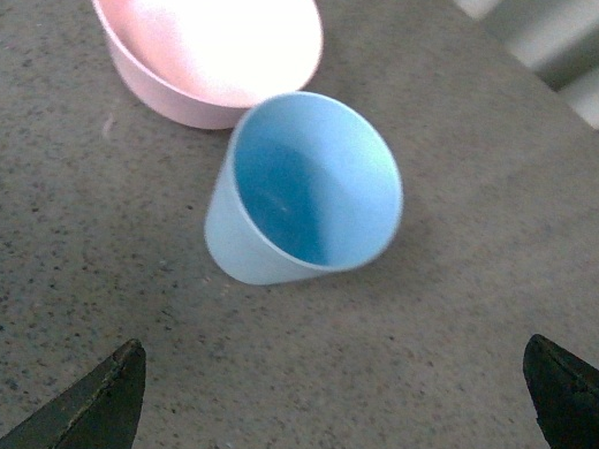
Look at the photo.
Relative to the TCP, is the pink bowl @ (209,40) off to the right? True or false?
false
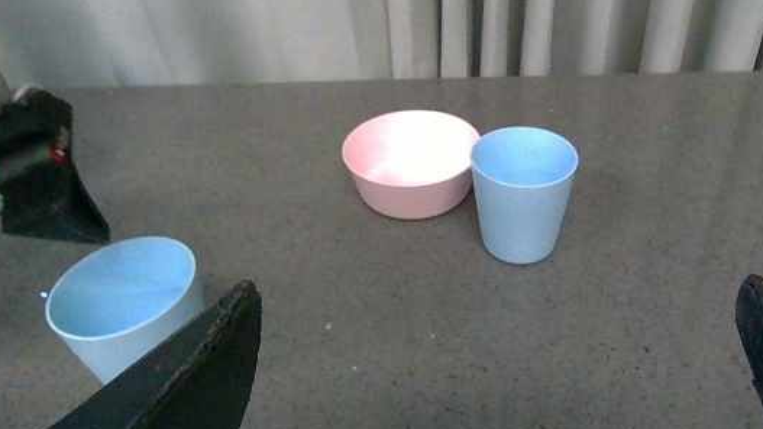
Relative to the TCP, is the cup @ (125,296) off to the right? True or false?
false
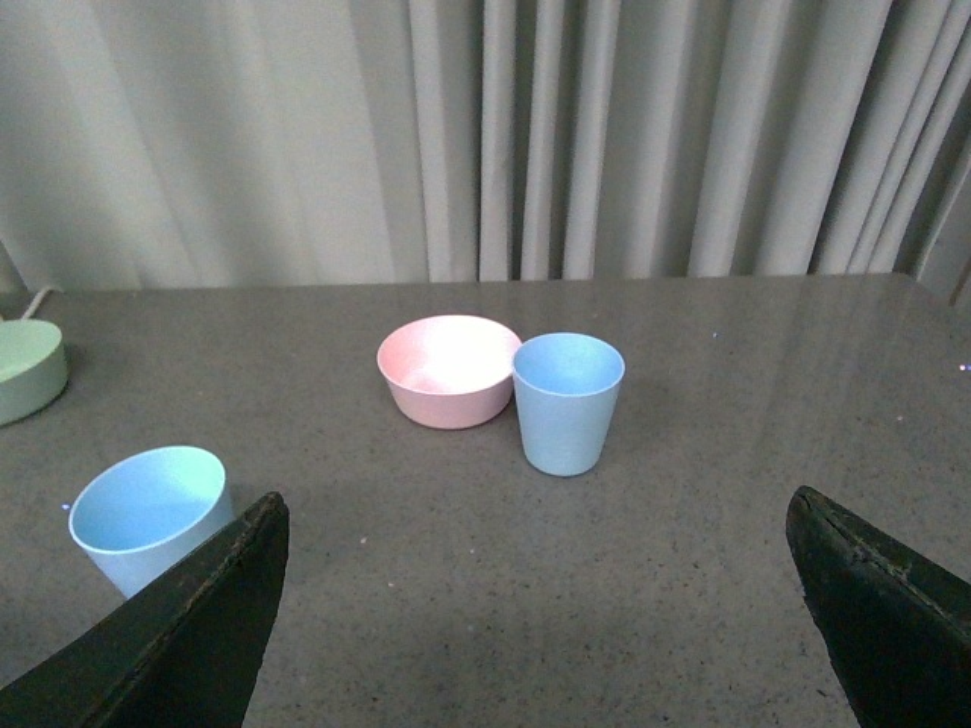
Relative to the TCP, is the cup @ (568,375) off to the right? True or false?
true
